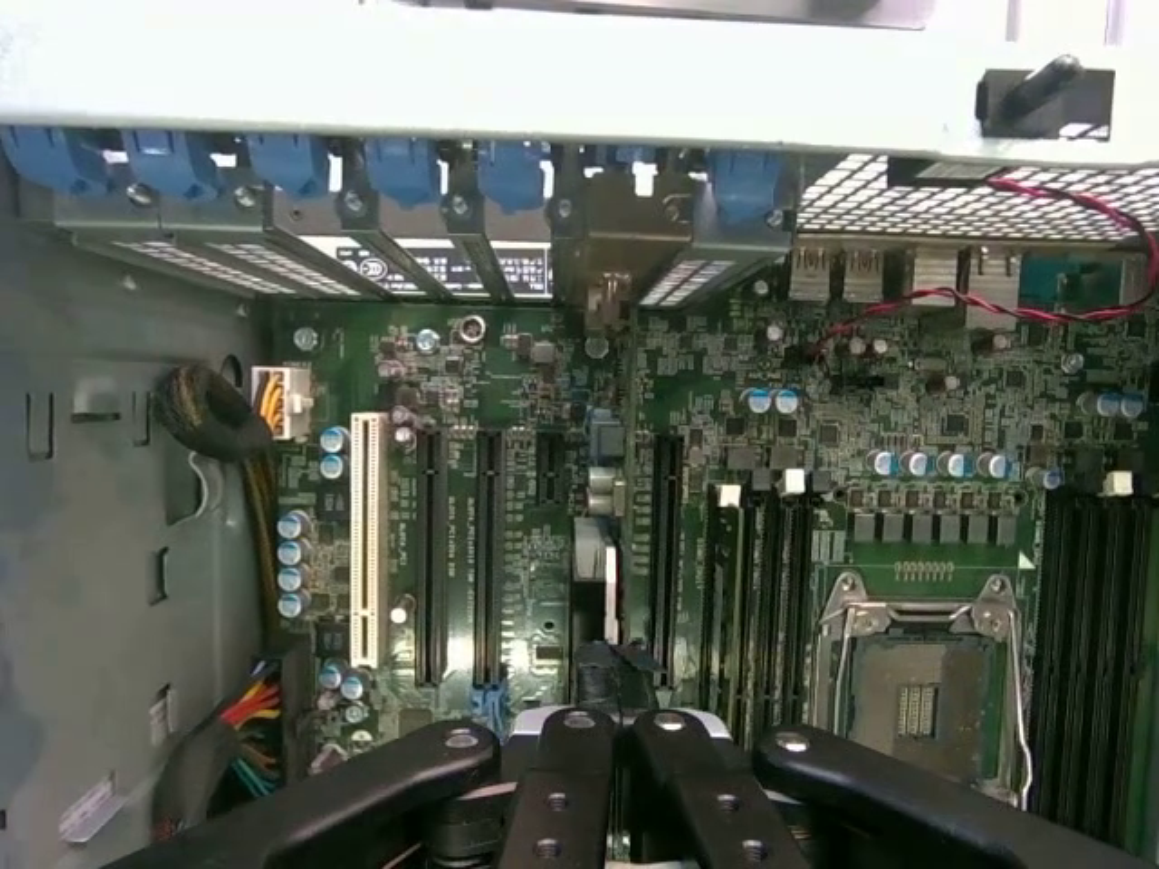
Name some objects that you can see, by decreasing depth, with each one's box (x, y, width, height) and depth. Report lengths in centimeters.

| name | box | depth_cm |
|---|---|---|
| black memory slot | [1030, 492, 122, 353] | 25.7 |
| green motherboard | [273, 281, 884, 523] | 25.4 |
| black memory slot | [752, 492, 32, 245] | 25.3 |
| black memory slot | [473, 431, 32, 255] | 25.0 |
| black memory slot | [648, 434, 37, 252] | 24.9 |
| black memory slot | [534, 431, 33, 74] | 24.7 |
| blue capacitor | [773, 389, 27, 26] | 24.3 |
| black memory slot | [415, 429, 34, 257] | 24.2 |
| blue capacitor | [277, 590, 33, 29] | 24.2 |
| white PCI slot | [350, 413, 39, 255] | 23.6 |
| multicolored wire bundle | [219, 668, 62, 129] | 22.0 |
| black cable bundle | [156, 364, 121, 275] | 18.4 |
| blue plastic clip | [596, 145, 60, 23] | 13.3 |
| blue plastic clip | [708, 150, 73, 74] | 12.6 |
| blue plastic clip | [478, 141, 65, 73] | 12.5 |
| blue plastic clip | [246, 134, 84, 65] | 12.4 |
| blue plastic clip | [364, 138, 76, 70] | 12.4 |
| blue plastic clip | [0, 127, 112, 69] | 12.3 |
| blue plastic clip | [123, 130, 100, 71] | 12.3 |

